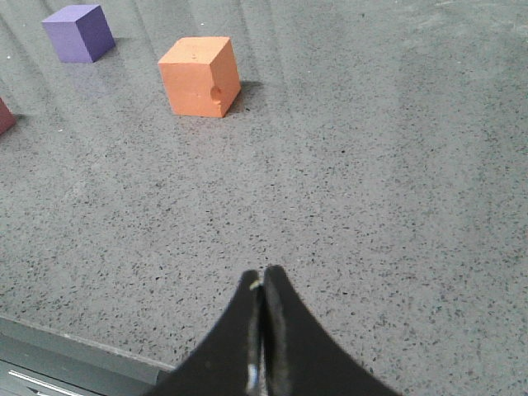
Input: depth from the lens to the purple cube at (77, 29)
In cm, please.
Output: The depth is 55.9 cm.
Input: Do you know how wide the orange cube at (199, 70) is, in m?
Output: It's about 0.078 m across.
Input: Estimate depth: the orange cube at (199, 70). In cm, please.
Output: Depth: 39.3 cm.
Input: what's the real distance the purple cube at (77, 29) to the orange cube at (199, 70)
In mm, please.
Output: My estimate is 275 mm.
